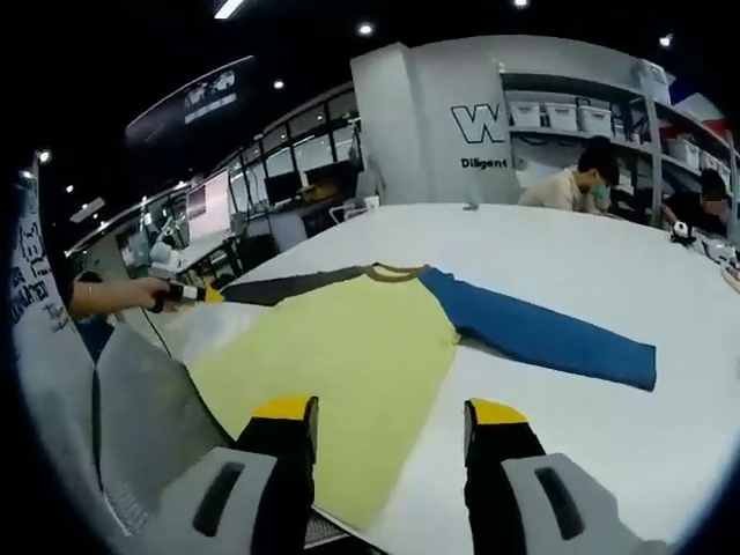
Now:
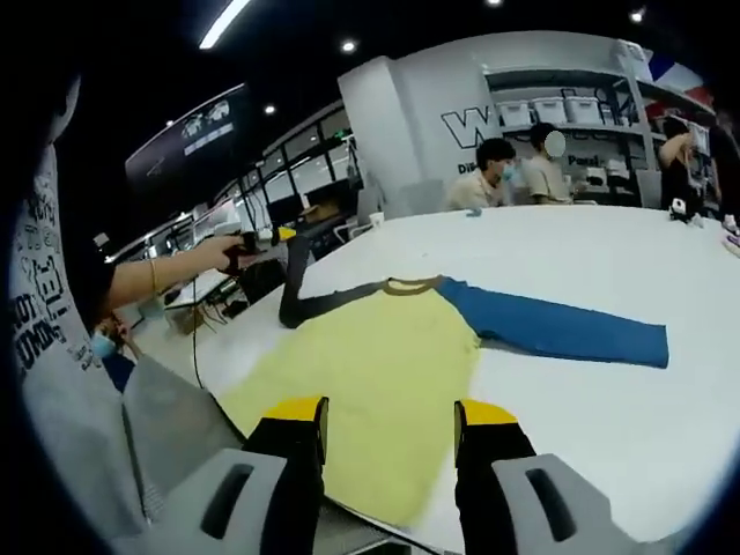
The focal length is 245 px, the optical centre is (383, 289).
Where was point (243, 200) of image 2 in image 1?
[242, 173]
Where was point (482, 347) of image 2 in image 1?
[461, 344]
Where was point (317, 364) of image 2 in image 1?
[292, 344]
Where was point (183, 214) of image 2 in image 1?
[181, 183]
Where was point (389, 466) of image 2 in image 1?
[351, 458]
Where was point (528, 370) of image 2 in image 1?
[507, 374]
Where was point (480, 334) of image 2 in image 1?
[460, 331]
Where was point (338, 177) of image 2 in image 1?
[339, 158]
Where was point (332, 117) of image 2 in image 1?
[340, 98]
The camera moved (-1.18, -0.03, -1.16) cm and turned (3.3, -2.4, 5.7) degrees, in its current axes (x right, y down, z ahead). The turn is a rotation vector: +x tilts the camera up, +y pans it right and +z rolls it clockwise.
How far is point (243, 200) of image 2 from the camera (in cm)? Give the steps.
Same point in image 1: (242, 173)
Lens distortion: too large to triangulate
Depth: about 492.4 cm
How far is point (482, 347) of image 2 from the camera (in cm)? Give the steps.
Same point in image 1: (461, 344)
Lens distortion: too large to triangulate
Depth: about 30.7 cm
